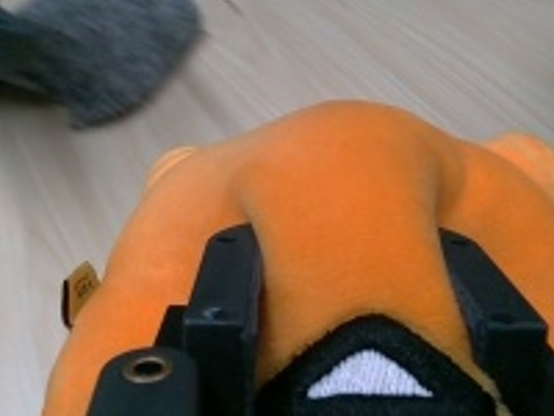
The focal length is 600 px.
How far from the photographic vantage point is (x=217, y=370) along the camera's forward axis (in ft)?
0.238

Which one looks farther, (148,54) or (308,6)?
(308,6)

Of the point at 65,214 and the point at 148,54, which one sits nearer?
the point at 65,214

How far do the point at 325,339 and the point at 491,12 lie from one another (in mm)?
465

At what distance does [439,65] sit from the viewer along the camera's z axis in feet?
1.376

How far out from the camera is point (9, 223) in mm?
305

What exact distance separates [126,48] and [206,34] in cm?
8.2

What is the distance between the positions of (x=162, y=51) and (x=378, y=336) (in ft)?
1.135

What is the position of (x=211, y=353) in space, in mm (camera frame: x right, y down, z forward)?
(-8, 18, 72)

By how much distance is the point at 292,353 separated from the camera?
0.263 ft

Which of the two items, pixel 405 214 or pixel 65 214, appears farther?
pixel 65 214

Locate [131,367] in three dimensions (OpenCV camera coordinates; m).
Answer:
(-0.017, 0.018, 0.069)

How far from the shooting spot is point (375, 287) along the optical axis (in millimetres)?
83

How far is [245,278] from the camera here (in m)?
0.083

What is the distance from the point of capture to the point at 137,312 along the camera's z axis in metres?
0.100

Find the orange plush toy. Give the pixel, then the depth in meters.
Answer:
(342, 192), 0.094 meters

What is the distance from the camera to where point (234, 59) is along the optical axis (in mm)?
422
